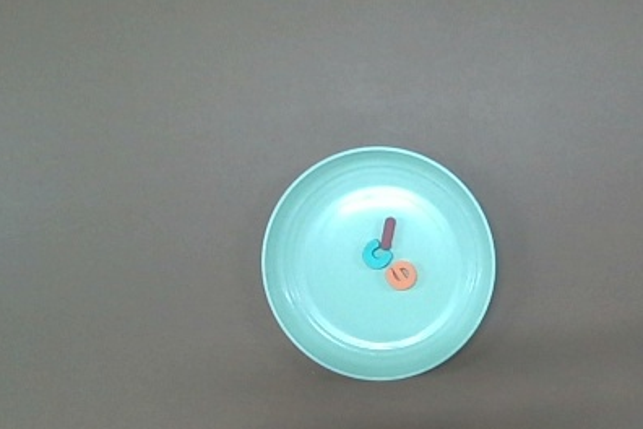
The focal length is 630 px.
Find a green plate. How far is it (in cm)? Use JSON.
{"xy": [317, 309], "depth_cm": 55.0}
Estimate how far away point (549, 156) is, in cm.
53.9
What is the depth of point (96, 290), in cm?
56.4
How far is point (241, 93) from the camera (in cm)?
54.0
